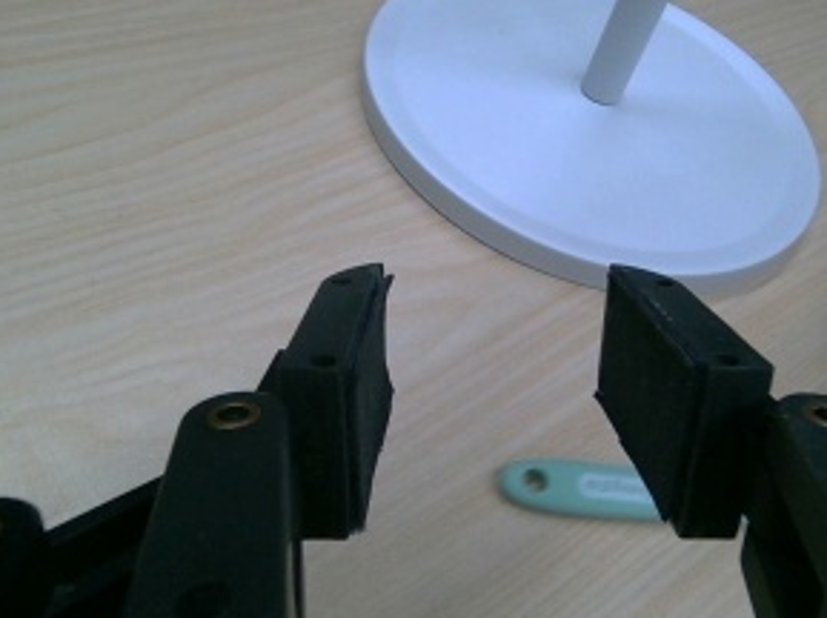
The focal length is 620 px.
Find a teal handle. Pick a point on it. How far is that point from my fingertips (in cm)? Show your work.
Where the fingertips would meet: at (507, 359), depth ≈ 11.4 cm
Teal handle: at (553, 484), depth ≈ 17.4 cm
Forward = object depth - fingertip depth = 17.4 - 11.4 = 6.0 cm
Right of the fingertips ≈ 1.8 cm
Down from the fingertips ≈ 3.9 cm
Total distance = √(forward² + right² + down²) = √(6.0² + 1.8² + 3.9²) = 7.4 cm
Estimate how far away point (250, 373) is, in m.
0.179
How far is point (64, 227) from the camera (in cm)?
19.4
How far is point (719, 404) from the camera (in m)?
0.079
